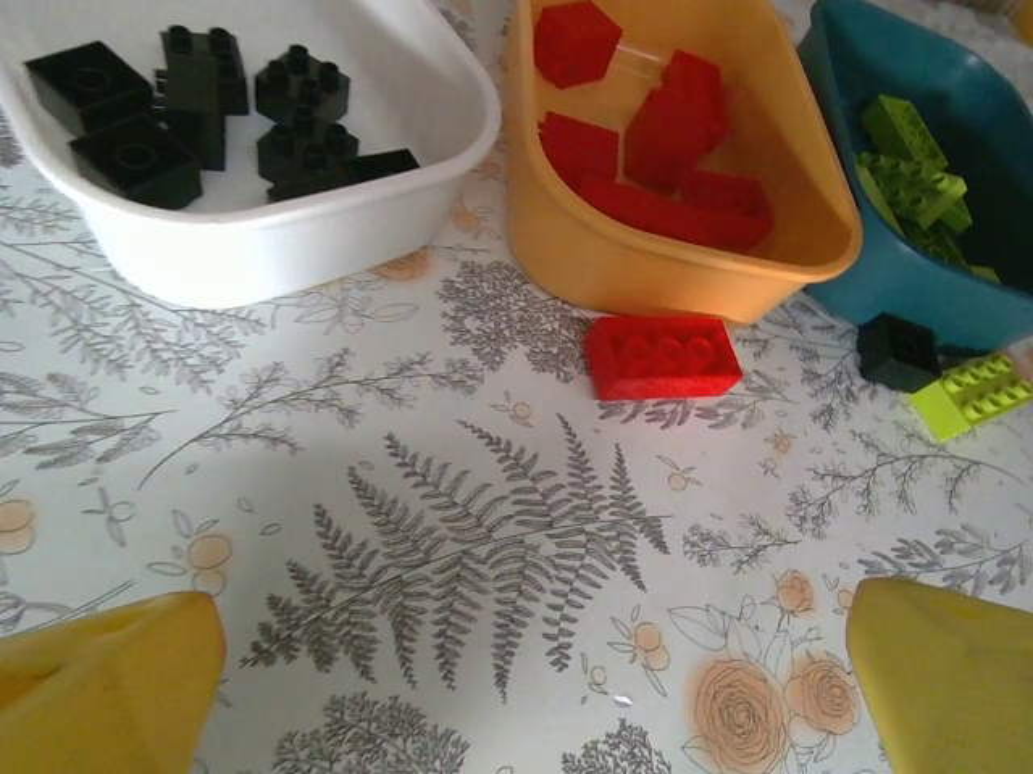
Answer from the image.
Question: Which thirds line would the dark teal plastic tub at (862, 52) have to cross the centre of the frame to reach: left or right?
Answer: left

Question: If the dark teal plastic tub at (862, 52) were shoved to the left across the picture, would it head toward the edge or the middle?
Answer: the middle

Question: Suppose the lime-green brick at (980, 391) gets nudged to the right in the picture; would it end up more centred?
Answer: no

Question: In a Ken Burns effect going from the lime-green brick at (980, 391) to the red plastic brick at (643, 358), does the view drift left or right?
Answer: left

